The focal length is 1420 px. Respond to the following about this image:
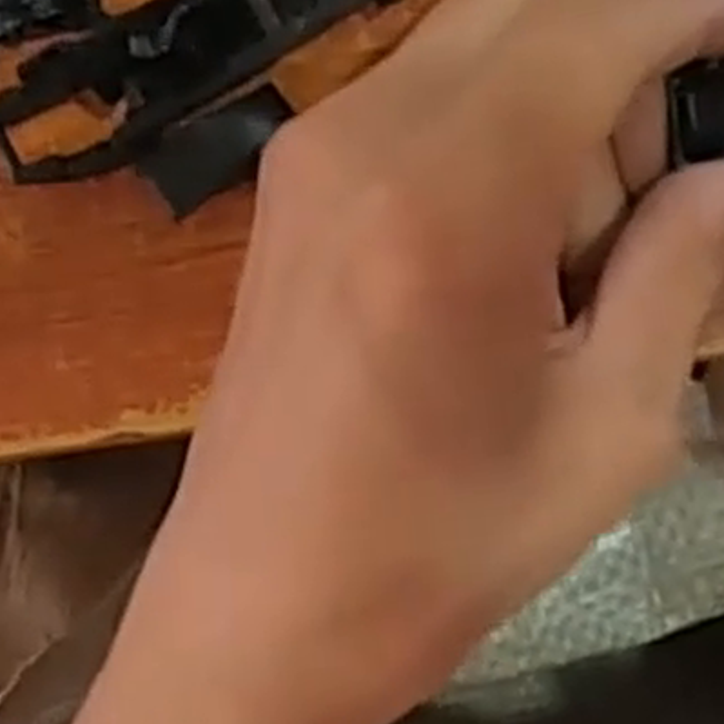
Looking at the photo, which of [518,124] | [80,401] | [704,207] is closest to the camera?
[518,124]

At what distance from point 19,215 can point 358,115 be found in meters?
0.089

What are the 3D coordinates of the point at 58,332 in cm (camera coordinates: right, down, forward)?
(-5.3, -0.5, 24.6)

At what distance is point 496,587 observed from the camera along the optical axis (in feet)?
0.632

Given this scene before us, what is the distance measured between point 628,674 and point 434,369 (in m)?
0.356

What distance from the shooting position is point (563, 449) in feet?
0.617

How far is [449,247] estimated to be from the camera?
170 millimetres

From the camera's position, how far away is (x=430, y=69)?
18.3cm

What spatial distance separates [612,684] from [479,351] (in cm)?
35.5

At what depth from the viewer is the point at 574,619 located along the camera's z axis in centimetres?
34.8

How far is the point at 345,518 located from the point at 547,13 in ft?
0.233

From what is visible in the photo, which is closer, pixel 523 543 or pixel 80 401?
pixel 523 543

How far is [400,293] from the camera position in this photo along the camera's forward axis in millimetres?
171

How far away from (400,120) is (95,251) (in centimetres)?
8.6

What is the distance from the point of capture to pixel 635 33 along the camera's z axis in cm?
18.8

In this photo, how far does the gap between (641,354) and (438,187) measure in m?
0.043

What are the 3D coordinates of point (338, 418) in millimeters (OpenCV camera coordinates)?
(-3, 7, 178)

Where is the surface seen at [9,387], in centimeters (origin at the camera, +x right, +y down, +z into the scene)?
(-6.2, 0.4, 24.8)

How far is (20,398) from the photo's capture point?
24.7 cm

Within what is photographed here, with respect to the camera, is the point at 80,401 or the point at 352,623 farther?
the point at 80,401

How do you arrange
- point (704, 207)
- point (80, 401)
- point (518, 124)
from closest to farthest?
point (518, 124), point (704, 207), point (80, 401)

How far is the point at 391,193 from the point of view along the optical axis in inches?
6.65

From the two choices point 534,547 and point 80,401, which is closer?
point 534,547
